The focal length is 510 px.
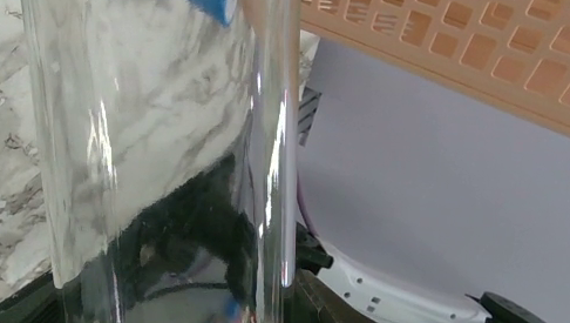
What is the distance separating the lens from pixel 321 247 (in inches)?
19.26

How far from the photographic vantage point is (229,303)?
0.413 ft

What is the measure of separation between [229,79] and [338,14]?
272 millimetres

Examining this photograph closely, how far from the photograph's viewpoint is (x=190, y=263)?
12.1cm

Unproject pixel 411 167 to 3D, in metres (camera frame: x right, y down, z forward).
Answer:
(0.176, 0.010, 0.763)

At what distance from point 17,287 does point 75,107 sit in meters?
0.277

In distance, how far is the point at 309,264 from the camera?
0.476 m

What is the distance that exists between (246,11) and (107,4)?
0.032m

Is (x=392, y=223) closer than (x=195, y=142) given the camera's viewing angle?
No

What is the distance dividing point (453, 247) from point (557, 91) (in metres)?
0.485

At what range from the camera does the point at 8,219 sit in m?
0.292

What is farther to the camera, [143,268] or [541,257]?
[541,257]

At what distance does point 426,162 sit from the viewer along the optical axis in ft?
2.461

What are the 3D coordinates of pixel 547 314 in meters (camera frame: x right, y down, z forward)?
(0.369, 0.219, 0.761)

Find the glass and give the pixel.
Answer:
(158, 161)

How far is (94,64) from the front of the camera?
0.111m

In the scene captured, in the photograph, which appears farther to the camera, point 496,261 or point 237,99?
point 496,261

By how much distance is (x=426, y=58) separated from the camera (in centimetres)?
36.4
